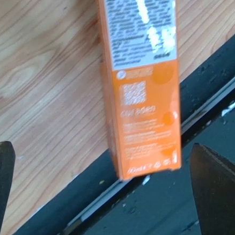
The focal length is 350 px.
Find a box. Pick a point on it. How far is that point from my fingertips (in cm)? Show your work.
Where the fingertips would meet: at (101, 154), depth ≈ 14.9 cm
Box: at (138, 42), depth ≈ 16.9 cm
Forward = object depth - fingertip depth = 16.9 - 14.9 = 2.0 cm
Right of the fingertips ≈ 1.8 cm
Down from the fingertips ≈ -5.2 cm
Distance = √(forward² + right² + down²) = √(2.0² + 1.8² + (-5.2)²) = 5.9 cm
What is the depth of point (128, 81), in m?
0.176
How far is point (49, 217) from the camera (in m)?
0.259
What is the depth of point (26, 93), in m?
0.203
